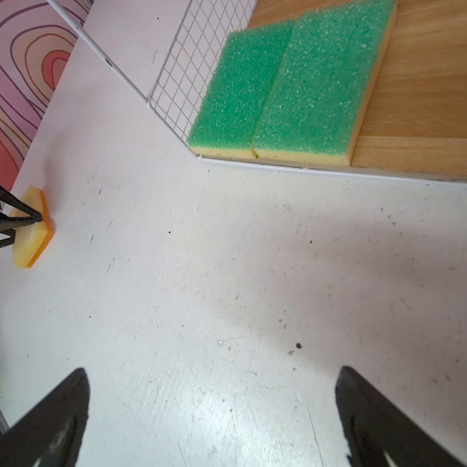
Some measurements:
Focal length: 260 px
The orange sponge is located 16 inches from the end effector's fingertips.
